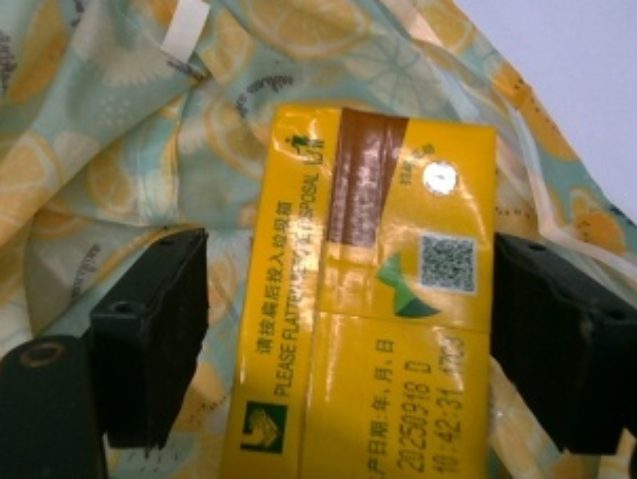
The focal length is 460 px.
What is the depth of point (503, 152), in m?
0.165
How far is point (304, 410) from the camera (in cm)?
6.8
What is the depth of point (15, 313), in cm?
13.6
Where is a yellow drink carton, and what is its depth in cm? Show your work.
Position in the image: (380, 290)
Opposite edges: (248, 290), (491, 298)
Span in pixels = √((491 - 248)² + (298 - 290)²) = 243 px
Physical span ≈ 3.9 cm
Distance = focal length × physical span / span in pixels = 460 × 3.9 / 243 = 7.4 cm
